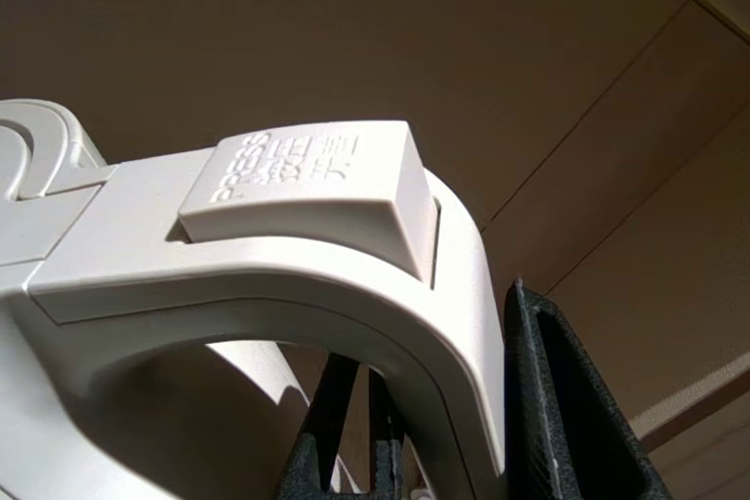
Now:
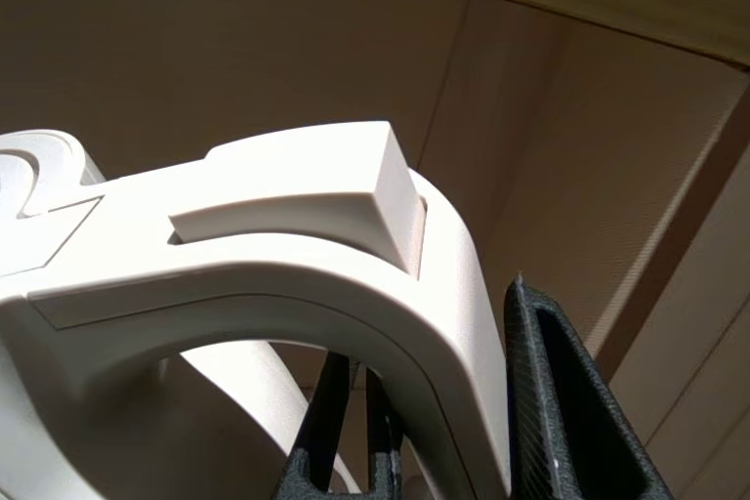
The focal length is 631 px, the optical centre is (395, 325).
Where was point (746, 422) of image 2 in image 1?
[705, 456]
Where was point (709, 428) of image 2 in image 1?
[672, 451]
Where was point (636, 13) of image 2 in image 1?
out of view
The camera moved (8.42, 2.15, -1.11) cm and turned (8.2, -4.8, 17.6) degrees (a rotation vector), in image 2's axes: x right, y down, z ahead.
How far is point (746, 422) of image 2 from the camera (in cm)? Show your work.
In image 1: (705, 456)
Lens distortion: small
Corrected for the turn = (705, 456) rotated by (-8.2, 4.8, -17.6) degrees = (826, 443)
Disparity in x = 826 - 746 = 80 px
Pixels from centre = 826 - 395 = 431 px
Depth = (focal length · move right - pixels from centre · move ahead) / disparity = (631 · 8.42 - 431 · (-1.11)) / 80 = (5313.02 - (-478.41)) / 80 = 5791.43 / 80 = 72.4 cm
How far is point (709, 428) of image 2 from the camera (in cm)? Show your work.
In image 1: (672, 451)
Lens distortion: small
Corrected for the turn = (672, 451) rotated by (-8.2, 4.8, -17.6) degrees = (789, 448)
Disparity in x = 789 - 709 = 80 px
Pixels from centre = 789 - 395 = 394 px
Depth = (focal length · move right - pixels from centre · move ahead) / disparity = (631 · 8.42 - 394 · (-1.11)) / 80 = (5313.02 - (-437.34)) / 80 = 5750.36 / 80 = 71.9 cm
